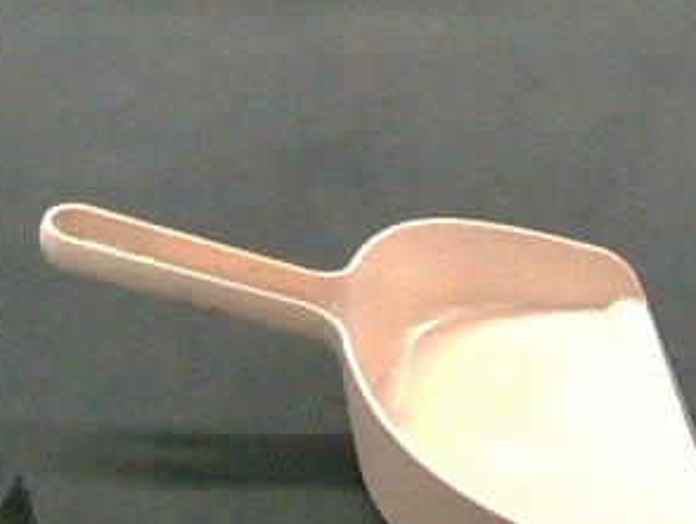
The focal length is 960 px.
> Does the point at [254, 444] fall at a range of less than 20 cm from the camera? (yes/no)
No.
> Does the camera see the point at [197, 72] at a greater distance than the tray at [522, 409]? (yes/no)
Yes.
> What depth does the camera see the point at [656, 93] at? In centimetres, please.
It's 86.1 cm away.
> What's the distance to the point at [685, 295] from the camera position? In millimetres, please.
Depth: 546 mm.
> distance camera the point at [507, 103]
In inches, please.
About 32.2 in from the camera.
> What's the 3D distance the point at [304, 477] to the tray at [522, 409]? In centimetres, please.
I get 10.9 cm.
